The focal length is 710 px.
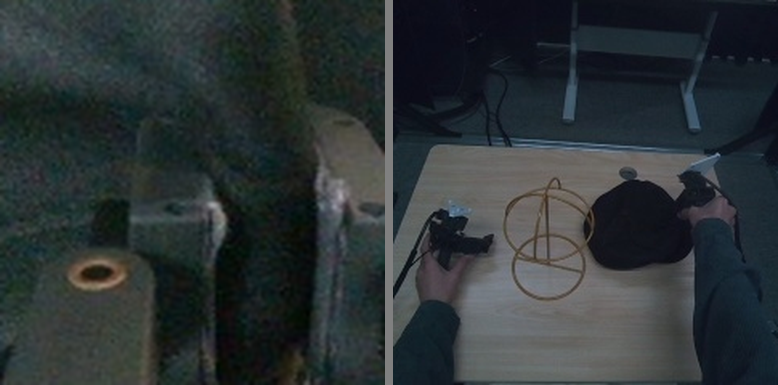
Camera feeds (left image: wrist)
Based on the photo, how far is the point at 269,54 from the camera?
8.8 centimetres

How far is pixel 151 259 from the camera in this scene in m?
0.081

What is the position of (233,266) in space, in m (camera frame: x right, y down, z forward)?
(0.005, 0.009, 0.094)

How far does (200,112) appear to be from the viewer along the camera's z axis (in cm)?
9.4

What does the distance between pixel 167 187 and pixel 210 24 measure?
0.070 feet

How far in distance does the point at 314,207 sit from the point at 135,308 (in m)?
0.032

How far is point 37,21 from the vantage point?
0.377ft

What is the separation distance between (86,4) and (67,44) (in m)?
0.010

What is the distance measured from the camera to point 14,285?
0.139 metres

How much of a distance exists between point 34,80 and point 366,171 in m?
0.062

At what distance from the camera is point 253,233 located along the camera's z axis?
0.092m

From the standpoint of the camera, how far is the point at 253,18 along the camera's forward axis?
0.087m

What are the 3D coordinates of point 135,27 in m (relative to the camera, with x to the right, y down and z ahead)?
(-0.008, -0.024, 0.100)

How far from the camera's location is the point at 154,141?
0.099 metres

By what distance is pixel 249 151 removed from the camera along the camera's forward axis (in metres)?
0.091

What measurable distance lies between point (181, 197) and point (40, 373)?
30 millimetres

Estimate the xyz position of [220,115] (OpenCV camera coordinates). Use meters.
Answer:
(0.004, -0.010, 0.091)
